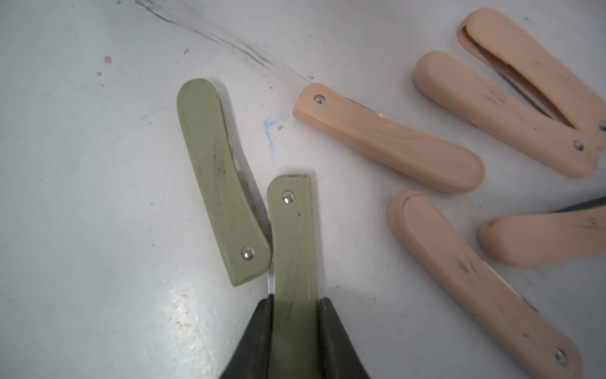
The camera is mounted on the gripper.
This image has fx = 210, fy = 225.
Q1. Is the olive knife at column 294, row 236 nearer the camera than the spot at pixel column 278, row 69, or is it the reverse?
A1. the olive knife at column 294, row 236

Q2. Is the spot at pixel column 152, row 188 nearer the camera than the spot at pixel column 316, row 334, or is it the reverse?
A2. the spot at pixel column 316, row 334

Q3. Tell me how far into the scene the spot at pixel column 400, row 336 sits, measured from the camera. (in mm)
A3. 97 millimeters

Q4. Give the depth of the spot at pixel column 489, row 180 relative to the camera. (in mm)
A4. 114 millimeters

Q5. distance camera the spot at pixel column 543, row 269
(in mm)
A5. 105 millimeters

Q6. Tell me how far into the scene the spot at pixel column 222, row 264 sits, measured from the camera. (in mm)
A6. 101 millimeters

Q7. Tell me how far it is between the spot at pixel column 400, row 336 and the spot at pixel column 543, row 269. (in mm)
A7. 80 millimeters

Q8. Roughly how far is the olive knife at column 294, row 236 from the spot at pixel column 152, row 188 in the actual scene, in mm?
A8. 75 millimeters

